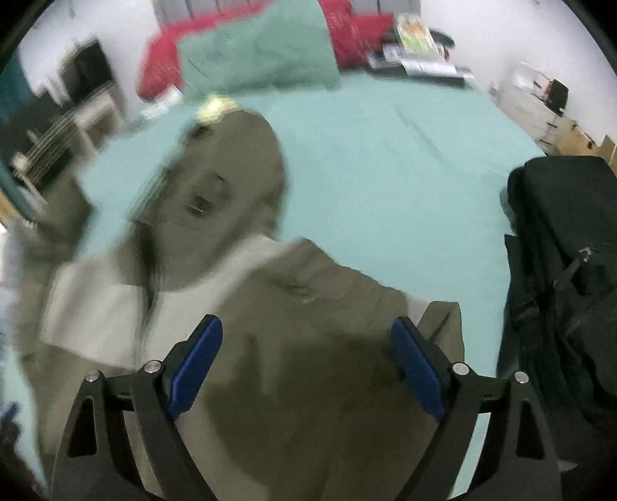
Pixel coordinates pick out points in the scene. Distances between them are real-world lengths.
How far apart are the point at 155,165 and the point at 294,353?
1.645 feet

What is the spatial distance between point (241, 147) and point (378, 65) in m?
0.657

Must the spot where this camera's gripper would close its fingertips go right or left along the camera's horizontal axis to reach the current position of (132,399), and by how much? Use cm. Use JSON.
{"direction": "left", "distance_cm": 5.6}

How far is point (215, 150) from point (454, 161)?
36.8 centimetres

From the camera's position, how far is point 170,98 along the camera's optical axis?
2.380ft

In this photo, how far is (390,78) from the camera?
0.560 m

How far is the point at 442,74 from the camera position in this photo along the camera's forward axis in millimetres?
521

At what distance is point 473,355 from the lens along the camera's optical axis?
168 mm

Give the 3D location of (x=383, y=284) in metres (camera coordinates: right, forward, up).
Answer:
(0.075, 0.222, -0.028)

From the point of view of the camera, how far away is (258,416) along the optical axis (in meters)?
0.150

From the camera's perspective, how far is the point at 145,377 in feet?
0.200

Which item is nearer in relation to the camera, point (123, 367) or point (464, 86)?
point (123, 367)

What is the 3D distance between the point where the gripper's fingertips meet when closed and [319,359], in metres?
0.063

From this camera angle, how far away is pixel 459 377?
63 millimetres

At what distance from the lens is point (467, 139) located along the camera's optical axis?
347mm

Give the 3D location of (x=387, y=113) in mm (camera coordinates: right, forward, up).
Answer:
(168, 410, 298)

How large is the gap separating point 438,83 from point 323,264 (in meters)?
0.801

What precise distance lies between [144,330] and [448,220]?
0.377 metres

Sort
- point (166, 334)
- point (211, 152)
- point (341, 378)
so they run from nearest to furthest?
point (341, 378)
point (166, 334)
point (211, 152)

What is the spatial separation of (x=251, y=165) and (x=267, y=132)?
63mm

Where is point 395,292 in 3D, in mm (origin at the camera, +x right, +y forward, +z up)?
(75, 190, -31)

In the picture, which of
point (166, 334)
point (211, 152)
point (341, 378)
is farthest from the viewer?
point (211, 152)

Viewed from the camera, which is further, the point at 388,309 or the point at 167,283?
the point at 167,283

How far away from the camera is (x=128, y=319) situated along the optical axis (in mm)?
211

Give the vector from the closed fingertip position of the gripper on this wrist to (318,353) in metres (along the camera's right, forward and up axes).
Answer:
(0.008, 0.046, -0.040)

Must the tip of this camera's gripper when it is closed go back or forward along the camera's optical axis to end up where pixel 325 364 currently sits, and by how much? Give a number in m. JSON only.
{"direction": "forward", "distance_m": 0.040}

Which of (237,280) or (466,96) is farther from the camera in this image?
(466,96)
